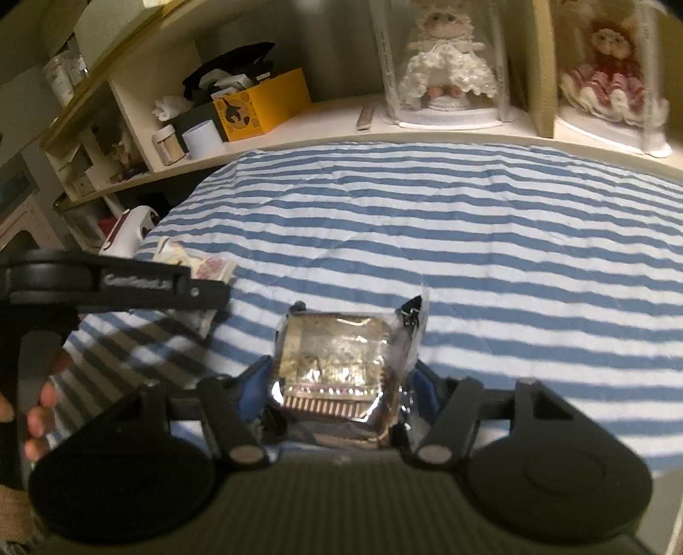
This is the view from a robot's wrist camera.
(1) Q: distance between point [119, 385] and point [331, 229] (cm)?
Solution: Straight line: 21.2 cm.
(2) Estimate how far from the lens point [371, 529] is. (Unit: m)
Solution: 0.039 m, roughly.
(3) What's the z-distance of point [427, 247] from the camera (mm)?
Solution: Approximately 216 mm.
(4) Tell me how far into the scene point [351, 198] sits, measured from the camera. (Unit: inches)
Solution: I'd estimate 10.7 in.
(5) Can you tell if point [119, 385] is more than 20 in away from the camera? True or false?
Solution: false
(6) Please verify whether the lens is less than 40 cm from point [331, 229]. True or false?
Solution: true
